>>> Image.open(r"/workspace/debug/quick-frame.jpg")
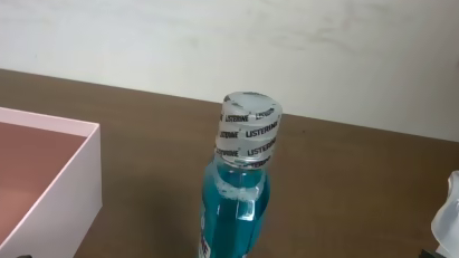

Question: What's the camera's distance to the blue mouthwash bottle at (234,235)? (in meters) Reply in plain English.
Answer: The camera sees the blue mouthwash bottle at (234,235) at a depth of 0.192 metres.

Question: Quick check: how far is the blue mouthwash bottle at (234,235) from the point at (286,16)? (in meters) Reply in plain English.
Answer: The real-world distance between the blue mouthwash bottle at (234,235) and the point at (286,16) is approximately 0.443 metres.

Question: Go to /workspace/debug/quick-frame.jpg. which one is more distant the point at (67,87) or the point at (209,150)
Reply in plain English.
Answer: Between the point at (67,87) and the point at (209,150), the one lying at greater depth is the point at (67,87).

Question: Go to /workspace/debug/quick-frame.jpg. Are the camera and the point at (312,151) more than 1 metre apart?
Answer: no

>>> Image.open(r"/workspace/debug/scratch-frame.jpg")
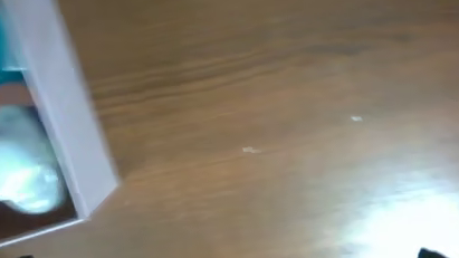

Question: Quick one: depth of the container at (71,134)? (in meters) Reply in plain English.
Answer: The depth at the container at (71,134) is 0.286 metres.

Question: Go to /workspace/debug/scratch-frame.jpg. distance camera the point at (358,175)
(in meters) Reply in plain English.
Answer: In camera coordinates, the point at (358,175) has a depth of 0.359 metres.

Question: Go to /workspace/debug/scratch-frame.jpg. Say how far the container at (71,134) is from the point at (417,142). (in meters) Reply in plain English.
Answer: The actual distance between the container at (71,134) and the point at (417,142) is close to 0.316 metres.

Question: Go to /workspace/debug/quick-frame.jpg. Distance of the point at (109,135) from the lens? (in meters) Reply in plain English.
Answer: The estimated depth of the point at (109,135) from the camera is 0.476 metres.

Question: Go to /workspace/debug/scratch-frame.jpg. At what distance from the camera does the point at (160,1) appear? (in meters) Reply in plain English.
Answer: Measured from the camera, the point at (160,1) is 0.331 metres away.

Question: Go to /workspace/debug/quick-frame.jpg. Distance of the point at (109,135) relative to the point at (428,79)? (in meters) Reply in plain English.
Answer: As the crow flies, the point at (428,79) to the point at (109,135) is 0.502 metres.

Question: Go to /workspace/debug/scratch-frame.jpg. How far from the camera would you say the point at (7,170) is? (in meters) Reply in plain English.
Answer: The image puts the point at (7,170) at a depth of 0.218 metres.

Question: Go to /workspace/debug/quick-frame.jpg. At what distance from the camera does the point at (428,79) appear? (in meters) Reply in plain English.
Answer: Measured from the camera, the point at (428,79) is 0.598 metres away.

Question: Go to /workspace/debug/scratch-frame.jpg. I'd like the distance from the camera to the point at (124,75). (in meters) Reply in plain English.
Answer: Judging by eye, the point at (124,75) is 0.341 metres from the camera.

